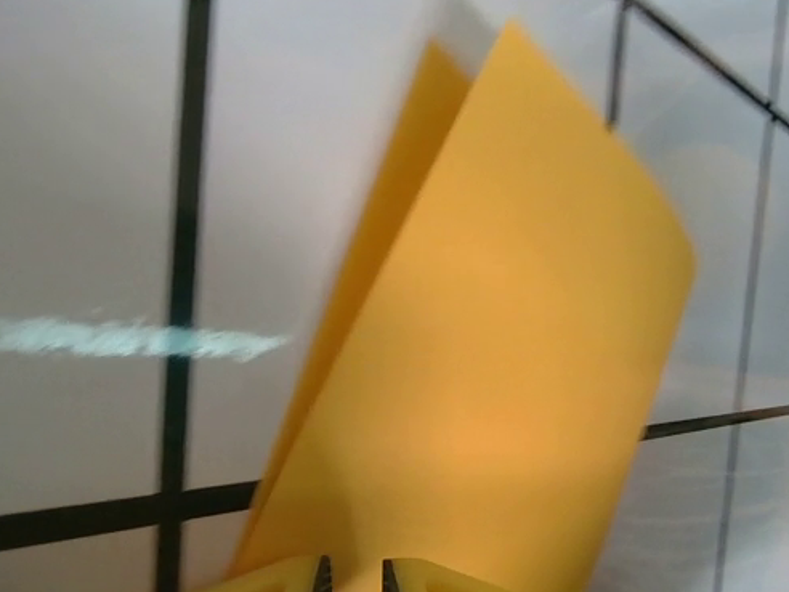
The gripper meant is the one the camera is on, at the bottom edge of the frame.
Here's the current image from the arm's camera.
Is the paper near <513, 368> less than 4 centimeters from the gripper's fingertips?
Answer: no
